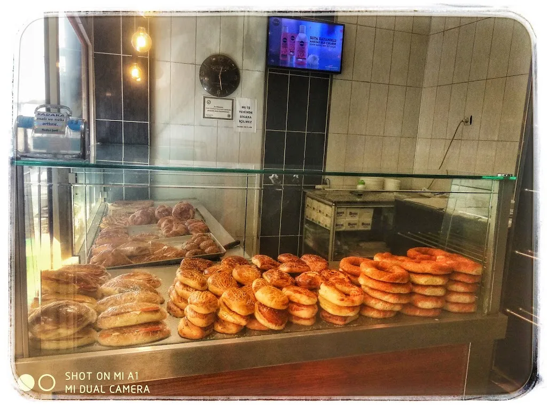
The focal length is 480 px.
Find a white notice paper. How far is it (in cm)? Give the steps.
Pixel: (245, 115)
Edge pixels: (245, 98), (245, 131)
Apparent size = 131 - 98 = 33 px
True size: about 27.9 cm
Distance = focal length * true size / apparent size = 480 * 27.9 / 33 = 405.8 cm
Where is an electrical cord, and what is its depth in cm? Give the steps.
Pixel: (447, 150)
Edge pixels: (428, 189), (462, 119)
Apparent size = sqrt((462 - 428)^2 + (189 - 119)^2) = 78 px
True size: about 64.7 cm
Distance = focal length * true size / apparent size = 480 * 64.7 / 78 = 398.2 cm
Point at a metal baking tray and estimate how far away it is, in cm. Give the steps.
Pixel: (178, 244)
Edge pixels: (88, 259), (239, 242)
Apparent size = sqrt((239 - 88)^2 + (259 - 242)^2) = 152 px
True size: about 53.9 cm
Distance = focal length * true size / apparent size = 480 * 53.9 / 152 = 170.2 cm
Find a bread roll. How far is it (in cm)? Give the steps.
Pixel: (134, 334)
Edge pixels: (96, 339), (170, 329)
Apparent size = sqrt((170 - 96)^2 + (339 - 329)^2) = 75 px
True size: about 20.8 cm
Distance = focal length * true size / apparent size = 480 * 20.8 / 75 = 133.1 cm
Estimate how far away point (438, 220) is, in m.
1.783
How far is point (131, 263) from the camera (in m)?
1.573
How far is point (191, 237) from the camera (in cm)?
173.6
